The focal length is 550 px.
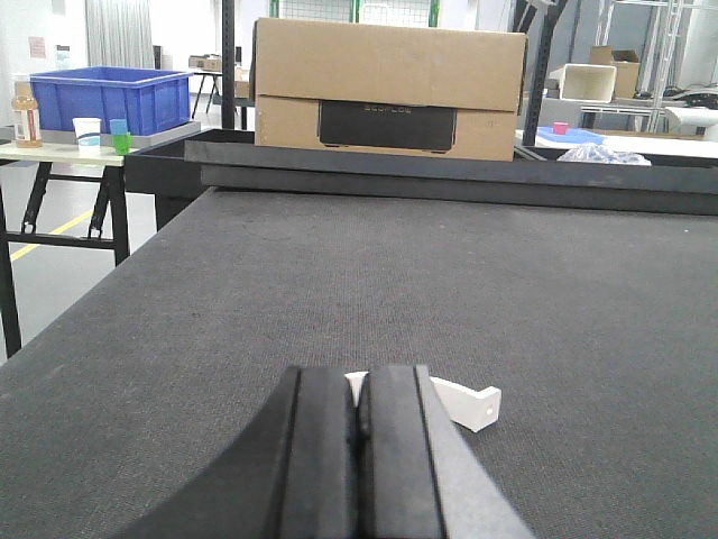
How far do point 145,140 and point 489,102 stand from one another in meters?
0.91

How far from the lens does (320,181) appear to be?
0.96m

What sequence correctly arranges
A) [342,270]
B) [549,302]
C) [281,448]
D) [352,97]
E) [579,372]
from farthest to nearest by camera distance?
[352,97] > [342,270] > [549,302] > [579,372] > [281,448]

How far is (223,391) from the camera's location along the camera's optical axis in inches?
15.84

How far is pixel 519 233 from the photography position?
0.82 meters

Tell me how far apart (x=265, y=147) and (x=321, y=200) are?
0.13 meters

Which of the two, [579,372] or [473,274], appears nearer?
[579,372]

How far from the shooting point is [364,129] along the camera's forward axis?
37.56 inches

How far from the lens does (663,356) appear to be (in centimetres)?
48.2

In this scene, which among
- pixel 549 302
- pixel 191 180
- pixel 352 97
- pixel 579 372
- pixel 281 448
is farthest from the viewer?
pixel 191 180

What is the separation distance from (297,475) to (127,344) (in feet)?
1.40

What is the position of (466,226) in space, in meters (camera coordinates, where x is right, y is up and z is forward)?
(0.179, 0.026, 0.832)

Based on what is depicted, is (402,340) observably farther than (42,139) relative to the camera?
No

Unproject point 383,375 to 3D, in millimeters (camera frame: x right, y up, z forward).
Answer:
(7, -24, 102)

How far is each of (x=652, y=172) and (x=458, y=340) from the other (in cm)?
66.6

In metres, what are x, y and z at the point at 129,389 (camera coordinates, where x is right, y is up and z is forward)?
(-0.157, -0.105, 0.401)

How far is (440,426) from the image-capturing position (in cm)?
9.0

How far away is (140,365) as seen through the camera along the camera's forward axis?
0.43 meters

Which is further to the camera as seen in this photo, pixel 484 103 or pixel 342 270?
pixel 484 103

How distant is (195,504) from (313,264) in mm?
581

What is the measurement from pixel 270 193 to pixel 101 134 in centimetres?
66.6

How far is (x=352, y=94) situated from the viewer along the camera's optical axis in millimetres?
935

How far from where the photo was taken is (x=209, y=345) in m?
0.46
